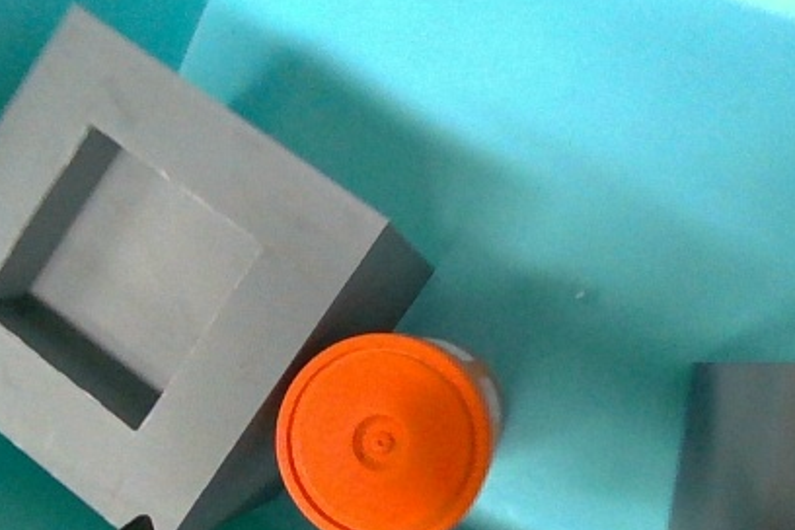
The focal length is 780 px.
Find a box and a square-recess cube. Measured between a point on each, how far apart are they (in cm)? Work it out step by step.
Box: pixel (675, 127), depth ~ 23.0 cm
Square-recess cube: pixel (133, 265), depth ~ 18.9 cm
Difference in the image plane ~ 15.4 cm
Depth difference = 23.0 - 18.9 = 4.1 cm
Straight-line distance = sqrt(difference in the image plane**2 + depth difference**2) = sqrt(15.4**2 + 4.1**2) = 15.9 cm
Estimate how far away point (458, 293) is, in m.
0.239
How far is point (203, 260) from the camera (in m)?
0.183
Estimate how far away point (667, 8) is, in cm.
23.0
